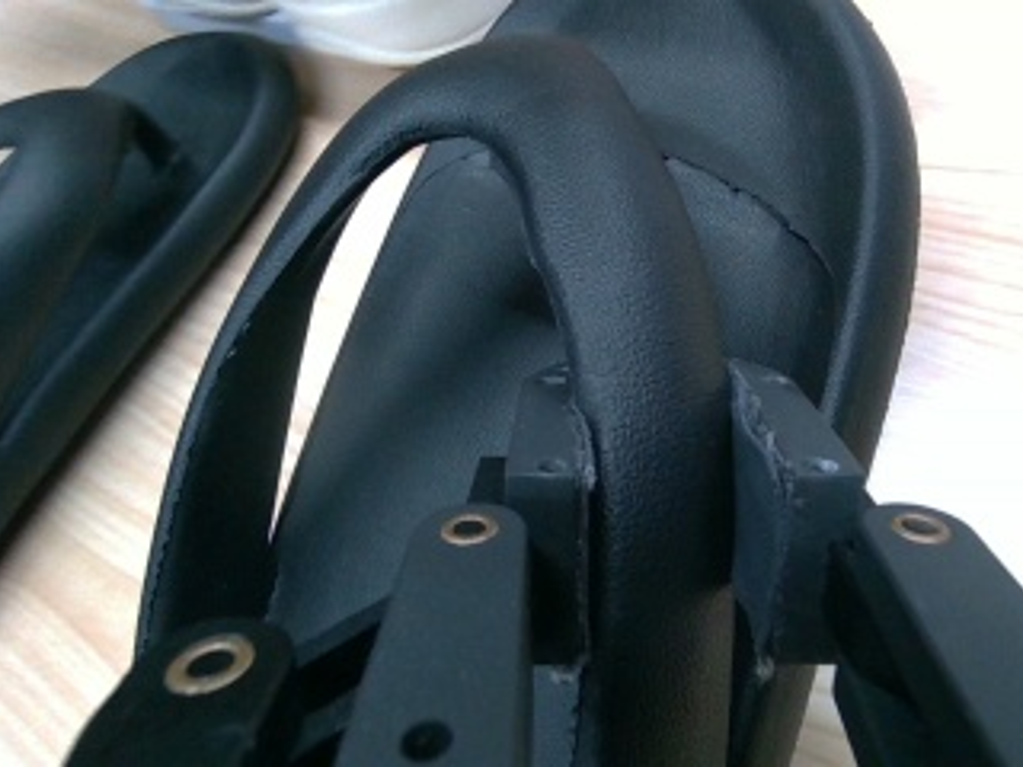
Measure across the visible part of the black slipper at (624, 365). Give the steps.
Real span ≈ 12.5 cm
Edge pixels: (261, 266), (878, 434)
Span in the image = √((878 - 261)² + (434 - 266)²) = 639 px
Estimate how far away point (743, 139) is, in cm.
15.7
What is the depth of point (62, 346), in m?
0.215
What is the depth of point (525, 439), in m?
0.080
